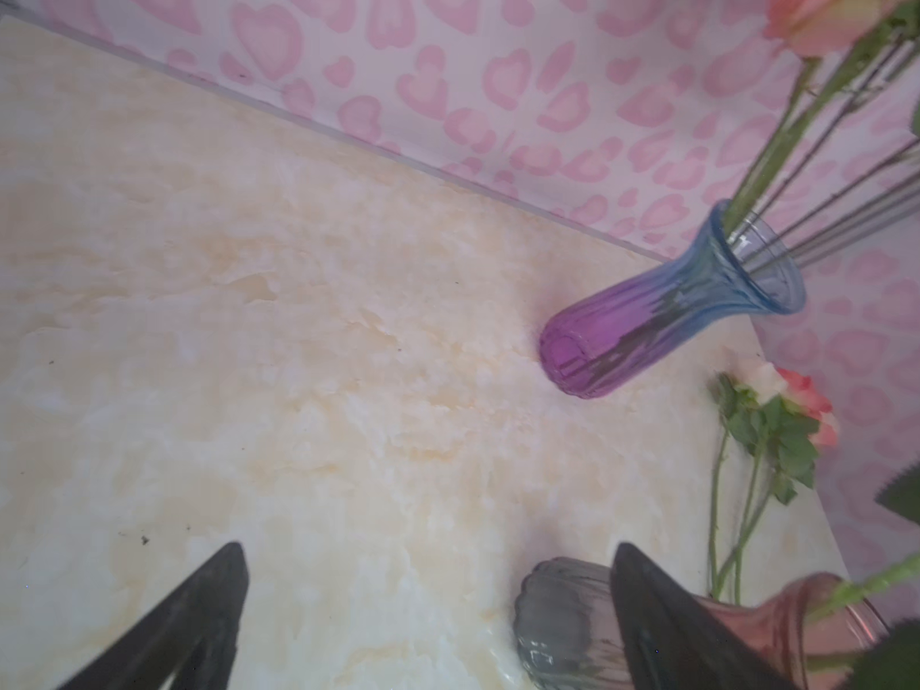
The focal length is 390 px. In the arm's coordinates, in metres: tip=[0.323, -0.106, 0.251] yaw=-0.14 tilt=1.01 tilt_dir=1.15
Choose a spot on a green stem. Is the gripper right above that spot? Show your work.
Green stem: pixel (855, 590)
Where the gripper would land: (290, 565)
Gap right in the picture: about 0.240 m
Gap up in the picture: about -0.013 m
Picture right, in the arm's axes = (cos(yaw), sin(yaw)) = (cos(-0.14), sin(-0.14)) = (0.990, -0.140)
Picture up, in the arm's axes = (-sin(yaw), cos(yaw)) = (0.140, 0.990)
Move = gap right * picture right + gap up * picture up = 0.240 * (0.990, -0.140) + (-0.013) * (0.140, 0.990) = (0.236, -0.046) m
Goal = tip + move = (0.323, -0.106) + (0.236, -0.046) = (0.559, -0.152) m
Distance to move = sqrt(0.236^2 + (-0.046)^2) = 0.240 m
Lined up (within 0.02 m)? 0.240 >= 0.02, so no
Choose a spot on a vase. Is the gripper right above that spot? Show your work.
Vase: pixel (625, 326)
Where the gripper would land: (290, 565)
Gap right in the picture: about 0.281 m
Gap up in the picture: about 0.194 m
Picture right, in the arm's axes = (cos(yaw), sin(yaw)) = (cos(-0.14), sin(-0.14)) = (0.990, -0.140)
Picture up, in the arm's axes = (-sin(yaw), cos(yaw)) = (0.140, 0.990)
Move = gap right * picture right + gap up * picture up = 0.281 * (0.990, -0.140) + 0.194 * (0.140, 0.990) = (0.305, 0.153) m
Goal = tip + move = (0.323, -0.106) + (0.305, 0.153) = (0.628, 0.047) m
Distance to move = sqrt(0.305^2 + 0.153^2) = 0.341 m
Lined up (within 0.02 m)? 0.341 >= 0.02, so no
